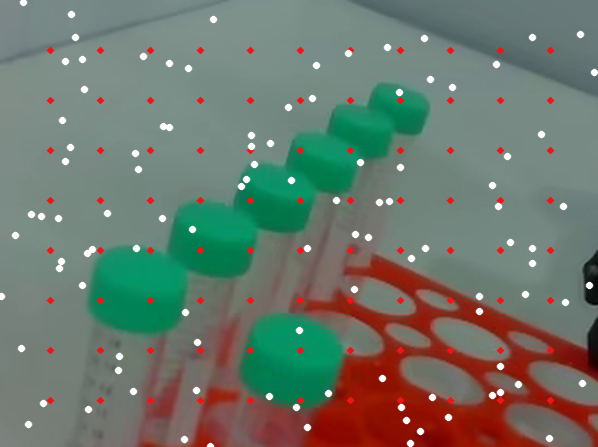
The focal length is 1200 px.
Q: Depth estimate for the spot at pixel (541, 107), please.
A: 86.6 cm
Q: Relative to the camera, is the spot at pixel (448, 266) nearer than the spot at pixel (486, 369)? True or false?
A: false
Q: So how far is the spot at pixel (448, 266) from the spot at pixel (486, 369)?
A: 19.7 cm
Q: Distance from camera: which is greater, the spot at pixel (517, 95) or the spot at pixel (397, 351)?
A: the spot at pixel (517, 95)
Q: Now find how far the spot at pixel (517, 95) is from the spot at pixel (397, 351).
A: 52.2 cm
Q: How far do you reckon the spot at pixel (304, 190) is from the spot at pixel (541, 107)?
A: 57.7 cm
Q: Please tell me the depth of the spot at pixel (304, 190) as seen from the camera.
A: 32.0 cm
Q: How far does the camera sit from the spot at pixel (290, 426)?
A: 25.0 cm
